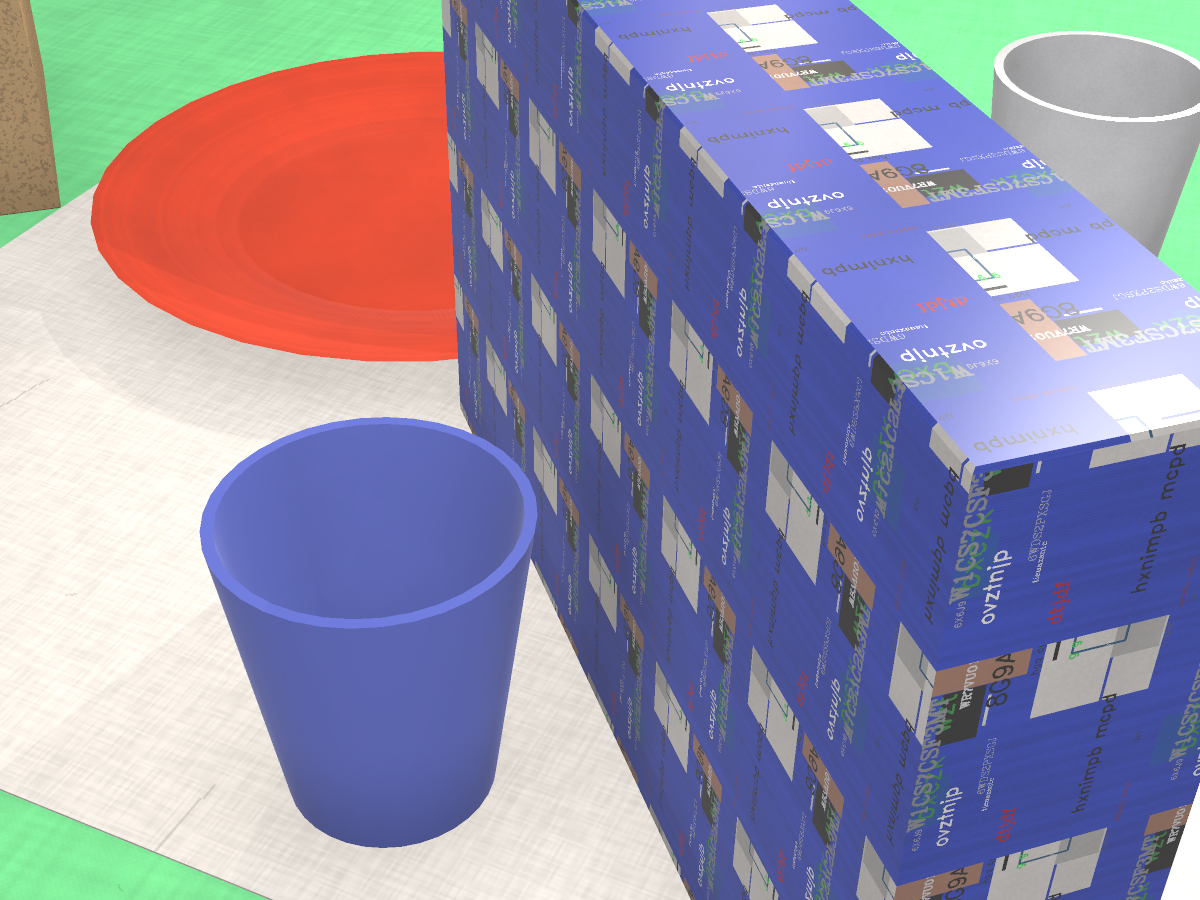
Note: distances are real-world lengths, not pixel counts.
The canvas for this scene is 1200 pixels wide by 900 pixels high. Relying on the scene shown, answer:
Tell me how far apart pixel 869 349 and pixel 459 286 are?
0.298 metres

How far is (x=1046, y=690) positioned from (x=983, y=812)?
2.7 cm

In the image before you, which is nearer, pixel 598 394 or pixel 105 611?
pixel 598 394

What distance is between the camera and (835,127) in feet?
1.031

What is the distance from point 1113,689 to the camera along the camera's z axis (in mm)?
269

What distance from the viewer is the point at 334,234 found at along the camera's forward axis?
66.2 cm

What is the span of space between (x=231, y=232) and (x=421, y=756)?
0.326m

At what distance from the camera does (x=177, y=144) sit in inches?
27.58

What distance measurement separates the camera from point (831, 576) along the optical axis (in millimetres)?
284

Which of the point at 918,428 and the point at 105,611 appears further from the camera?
the point at 105,611

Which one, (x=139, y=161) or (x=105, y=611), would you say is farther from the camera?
(x=139, y=161)

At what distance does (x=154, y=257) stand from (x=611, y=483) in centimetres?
29.0

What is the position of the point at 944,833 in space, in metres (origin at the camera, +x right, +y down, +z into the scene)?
(0.058, 0.064, 0.277)

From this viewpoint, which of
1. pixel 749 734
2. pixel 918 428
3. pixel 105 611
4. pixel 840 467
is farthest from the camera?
pixel 105 611

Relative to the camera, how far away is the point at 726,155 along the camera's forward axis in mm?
304

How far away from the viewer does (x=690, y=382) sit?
335mm

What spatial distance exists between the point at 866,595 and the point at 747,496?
0.050m

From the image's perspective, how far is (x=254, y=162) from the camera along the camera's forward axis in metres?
0.705

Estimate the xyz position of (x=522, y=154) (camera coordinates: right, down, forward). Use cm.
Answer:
(-2.0, -7.6, 42.9)

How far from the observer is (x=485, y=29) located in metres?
0.442

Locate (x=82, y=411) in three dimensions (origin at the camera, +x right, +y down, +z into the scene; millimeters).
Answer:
(-178, -13, 570)

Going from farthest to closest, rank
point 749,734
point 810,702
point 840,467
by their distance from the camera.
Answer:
point 749,734 > point 810,702 > point 840,467

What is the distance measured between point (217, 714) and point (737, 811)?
167mm
